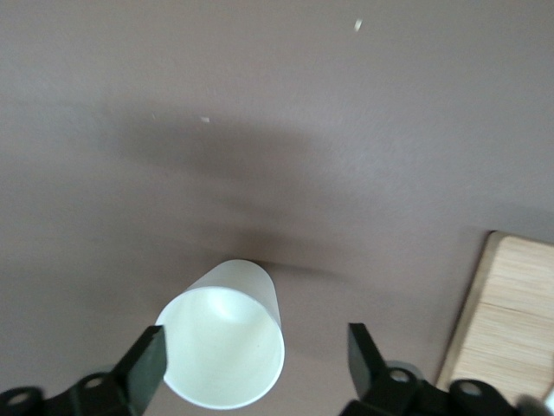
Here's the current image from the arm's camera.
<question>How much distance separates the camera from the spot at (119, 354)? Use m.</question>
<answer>Maybe 0.281 metres.</answer>
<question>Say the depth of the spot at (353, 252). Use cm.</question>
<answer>Looks like 25.7 centimetres.</answer>
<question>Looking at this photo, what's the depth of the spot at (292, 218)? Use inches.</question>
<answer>Depth: 10.1 inches.</answer>
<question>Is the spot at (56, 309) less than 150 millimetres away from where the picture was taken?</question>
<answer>no</answer>
